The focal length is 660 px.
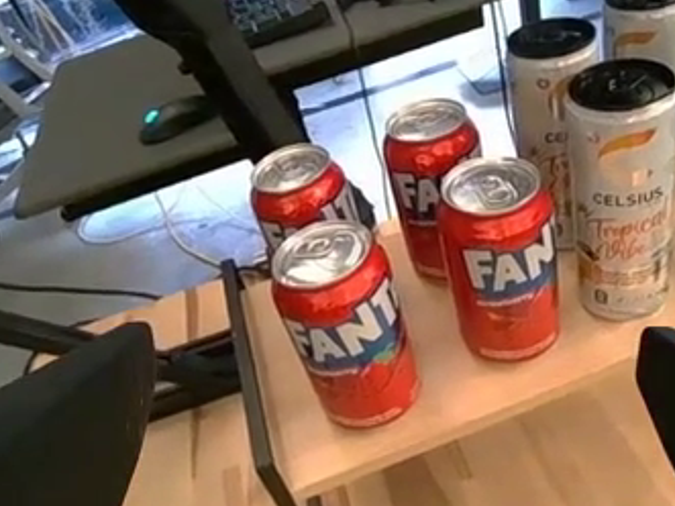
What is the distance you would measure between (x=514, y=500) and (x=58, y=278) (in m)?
2.278

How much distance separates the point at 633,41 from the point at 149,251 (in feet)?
7.261

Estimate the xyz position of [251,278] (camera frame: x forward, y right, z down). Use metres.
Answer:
(0.580, -0.074, 0.022)

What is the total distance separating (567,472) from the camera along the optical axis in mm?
510

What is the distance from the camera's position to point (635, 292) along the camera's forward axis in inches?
15.77

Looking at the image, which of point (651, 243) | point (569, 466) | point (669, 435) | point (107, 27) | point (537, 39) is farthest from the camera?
point (107, 27)

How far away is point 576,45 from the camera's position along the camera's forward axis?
1.274 ft

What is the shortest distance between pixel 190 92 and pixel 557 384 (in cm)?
86.8

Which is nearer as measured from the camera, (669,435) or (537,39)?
(669,435)

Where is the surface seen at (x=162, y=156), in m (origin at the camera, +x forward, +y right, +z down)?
(0.962, -0.254, -0.141)

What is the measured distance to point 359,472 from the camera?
0.394 metres

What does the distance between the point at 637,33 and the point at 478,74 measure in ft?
8.040

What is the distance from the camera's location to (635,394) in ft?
1.786

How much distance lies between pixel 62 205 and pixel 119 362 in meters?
0.943

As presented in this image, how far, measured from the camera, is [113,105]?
3.814 feet

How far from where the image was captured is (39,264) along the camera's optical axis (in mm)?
2569

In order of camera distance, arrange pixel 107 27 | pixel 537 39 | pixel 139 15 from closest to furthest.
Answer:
pixel 537 39
pixel 139 15
pixel 107 27

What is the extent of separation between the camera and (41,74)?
2.569 m

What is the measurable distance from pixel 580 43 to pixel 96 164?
795 mm

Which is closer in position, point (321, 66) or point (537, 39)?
point (537, 39)

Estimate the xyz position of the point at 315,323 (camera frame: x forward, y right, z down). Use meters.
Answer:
(0.346, -0.011, 0.036)

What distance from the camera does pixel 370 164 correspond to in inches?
95.03
